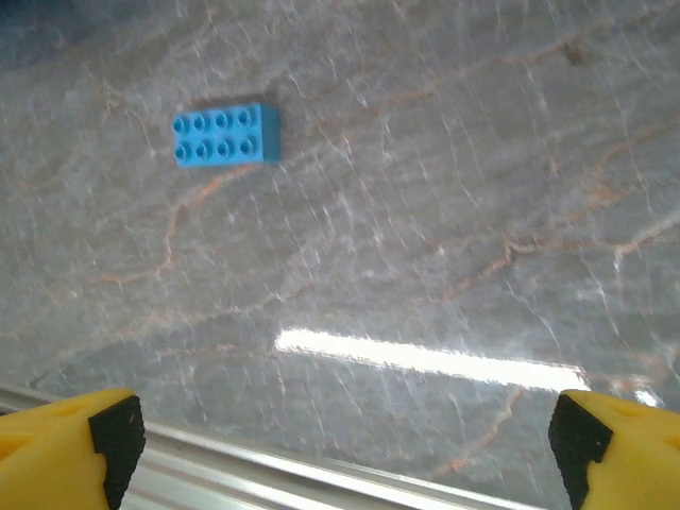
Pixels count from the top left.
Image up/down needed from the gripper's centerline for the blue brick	Up
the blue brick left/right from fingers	0.063 metres to the left
